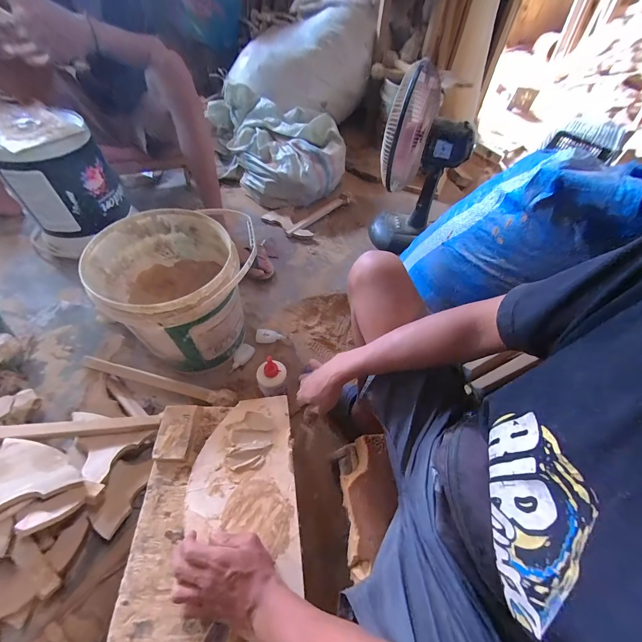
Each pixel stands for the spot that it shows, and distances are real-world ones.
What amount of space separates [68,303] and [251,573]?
3.101 ft

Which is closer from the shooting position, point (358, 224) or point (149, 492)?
point (149, 492)

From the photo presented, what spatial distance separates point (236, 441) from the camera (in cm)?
52.3

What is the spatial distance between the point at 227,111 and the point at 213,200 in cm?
54.9

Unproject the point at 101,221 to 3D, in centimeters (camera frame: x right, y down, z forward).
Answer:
(-71.7, -32.5, 93.9)

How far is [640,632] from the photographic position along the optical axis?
16.4 centimetres

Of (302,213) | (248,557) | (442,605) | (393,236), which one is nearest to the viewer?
(442,605)

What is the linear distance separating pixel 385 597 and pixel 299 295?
2.672 feet

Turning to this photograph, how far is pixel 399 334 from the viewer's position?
45.0cm

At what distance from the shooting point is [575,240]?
45.9 centimetres

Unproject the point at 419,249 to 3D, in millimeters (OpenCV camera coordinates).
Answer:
(254, -184, 744)

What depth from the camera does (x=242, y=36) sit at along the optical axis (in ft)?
4.682

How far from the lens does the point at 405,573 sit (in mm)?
370

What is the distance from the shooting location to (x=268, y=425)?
1.798 ft

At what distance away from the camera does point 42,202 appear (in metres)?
0.839

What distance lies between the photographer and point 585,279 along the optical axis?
0.903 ft

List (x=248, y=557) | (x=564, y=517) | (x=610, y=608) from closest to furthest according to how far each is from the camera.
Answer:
(x=610, y=608) < (x=564, y=517) < (x=248, y=557)

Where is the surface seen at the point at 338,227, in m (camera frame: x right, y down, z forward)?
(0.074, -0.397, 1.217)

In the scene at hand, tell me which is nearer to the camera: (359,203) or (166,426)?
(166,426)

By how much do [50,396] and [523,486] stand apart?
1.016 m

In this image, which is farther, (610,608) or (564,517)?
(564,517)

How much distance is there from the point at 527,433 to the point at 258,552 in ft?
1.281

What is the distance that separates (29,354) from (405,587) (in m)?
1.072
